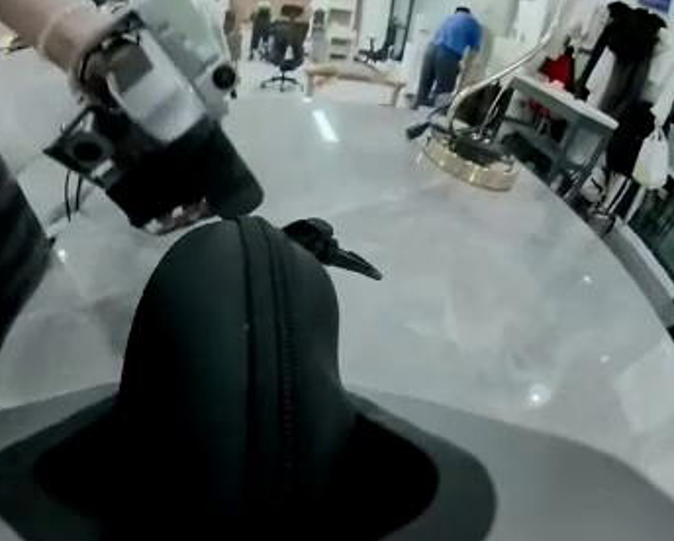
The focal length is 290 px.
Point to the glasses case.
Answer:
(238, 359)

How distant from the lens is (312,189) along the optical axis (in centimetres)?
31.4

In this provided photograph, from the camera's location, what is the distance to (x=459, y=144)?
1.273 feet

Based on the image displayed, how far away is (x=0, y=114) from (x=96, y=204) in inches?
46.15

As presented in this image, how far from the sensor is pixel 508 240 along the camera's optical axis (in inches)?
12.99

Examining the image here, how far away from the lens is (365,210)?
305mm

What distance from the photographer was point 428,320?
23.0cm

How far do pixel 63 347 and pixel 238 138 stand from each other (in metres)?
0.34

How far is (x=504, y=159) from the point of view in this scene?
397mm

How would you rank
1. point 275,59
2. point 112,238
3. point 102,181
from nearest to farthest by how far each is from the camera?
point 102,181
point 112,238
point 275,59

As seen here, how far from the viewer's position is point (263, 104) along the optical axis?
0.48 meters

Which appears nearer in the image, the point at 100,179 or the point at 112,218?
the point at 100,179

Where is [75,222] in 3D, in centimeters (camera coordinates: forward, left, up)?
(20.6, 24.6, 4.3)

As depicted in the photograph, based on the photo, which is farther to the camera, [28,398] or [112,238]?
[112,238]

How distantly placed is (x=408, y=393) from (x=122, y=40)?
0.27 m

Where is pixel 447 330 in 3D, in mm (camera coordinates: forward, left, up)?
(228, -83, -44)

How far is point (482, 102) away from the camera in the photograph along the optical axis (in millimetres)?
1768

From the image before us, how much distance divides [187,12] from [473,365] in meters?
0.30
